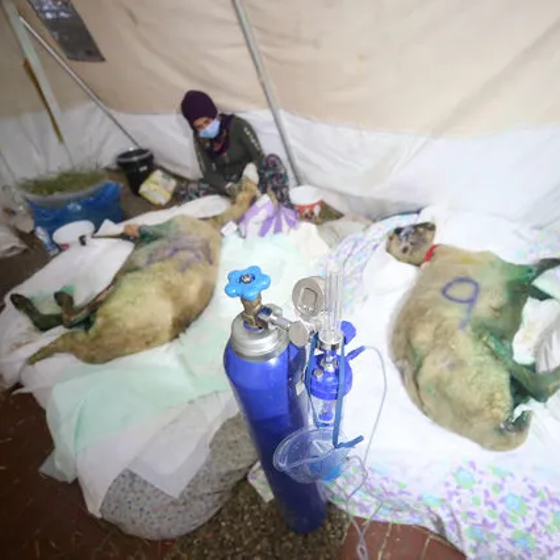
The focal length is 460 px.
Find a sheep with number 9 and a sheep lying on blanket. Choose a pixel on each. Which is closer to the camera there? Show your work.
Sheep with number 9: at (472, 337), depth ≈ 140.2 cm
Sheep lying on blanket: at (145, 289), depth ≈ 171.0 cm
Comparison: 140.2 < 171.0
Answer: sheep with number 9
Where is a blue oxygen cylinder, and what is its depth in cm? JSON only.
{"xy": [270, 396], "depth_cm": 98.5}
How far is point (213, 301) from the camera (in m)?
1.931
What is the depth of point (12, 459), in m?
1.731
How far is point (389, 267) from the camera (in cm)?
184.8
